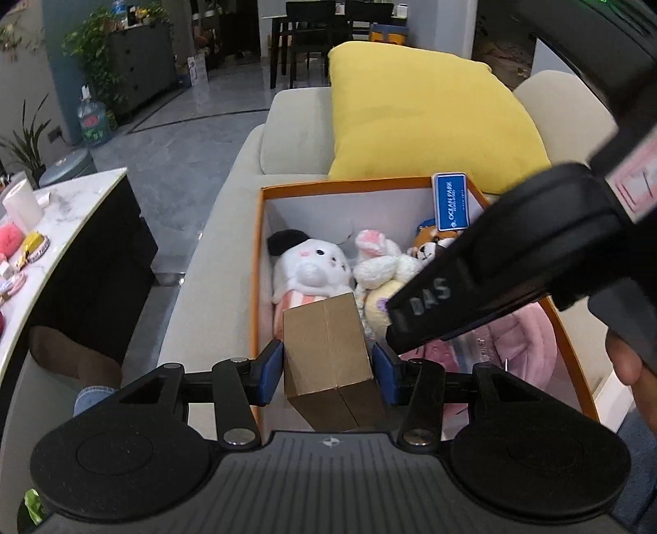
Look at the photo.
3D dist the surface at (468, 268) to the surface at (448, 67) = 21 in
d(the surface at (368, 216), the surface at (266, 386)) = 9 in
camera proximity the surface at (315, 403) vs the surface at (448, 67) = the surface at (315, 403)
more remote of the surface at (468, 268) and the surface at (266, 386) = the surface at (266, 386)
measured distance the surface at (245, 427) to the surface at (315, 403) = 3 in
